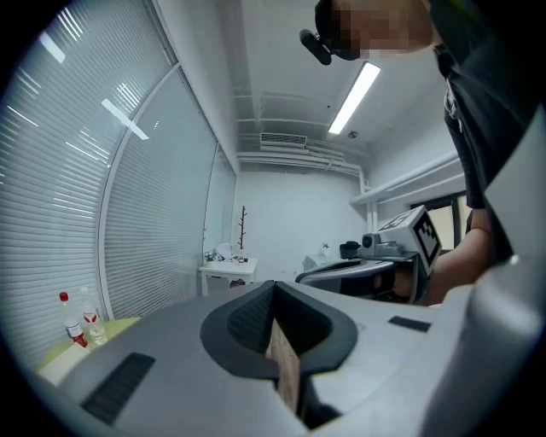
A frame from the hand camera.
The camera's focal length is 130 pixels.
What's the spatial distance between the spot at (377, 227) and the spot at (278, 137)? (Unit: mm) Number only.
2865
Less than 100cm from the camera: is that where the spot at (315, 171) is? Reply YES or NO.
NO
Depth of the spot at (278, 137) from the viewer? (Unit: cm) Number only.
217.9
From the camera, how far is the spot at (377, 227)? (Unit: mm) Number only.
2444
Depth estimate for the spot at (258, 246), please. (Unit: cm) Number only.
272.3
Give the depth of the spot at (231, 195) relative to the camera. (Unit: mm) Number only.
2417
